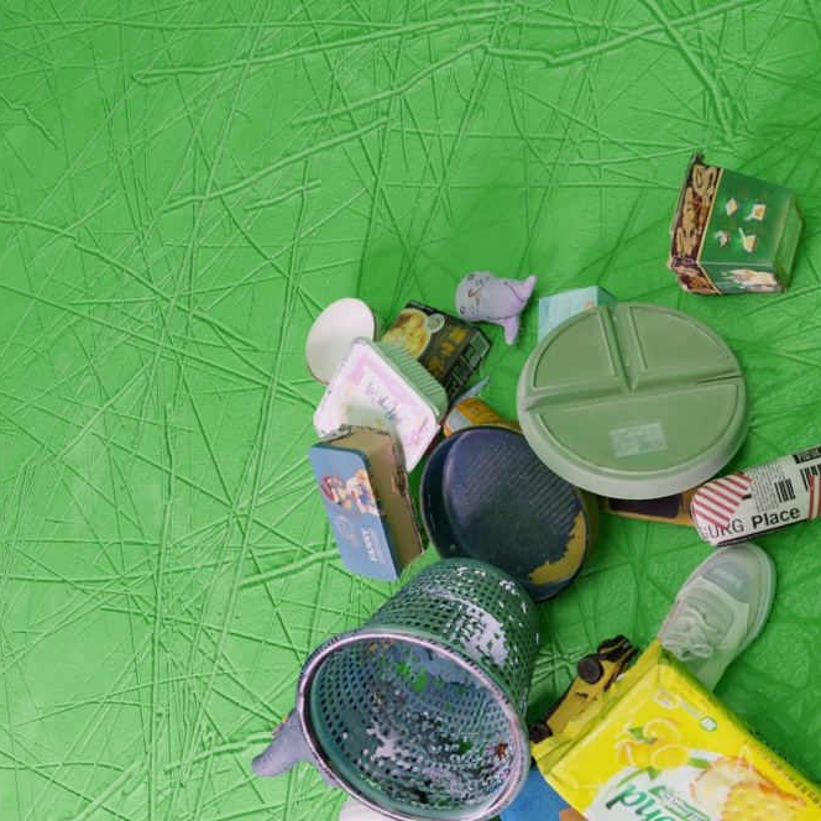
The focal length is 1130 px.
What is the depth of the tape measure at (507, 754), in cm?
114.7
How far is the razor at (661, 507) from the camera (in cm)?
110.5
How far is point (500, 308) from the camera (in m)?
1.290
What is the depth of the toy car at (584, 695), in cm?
109.3
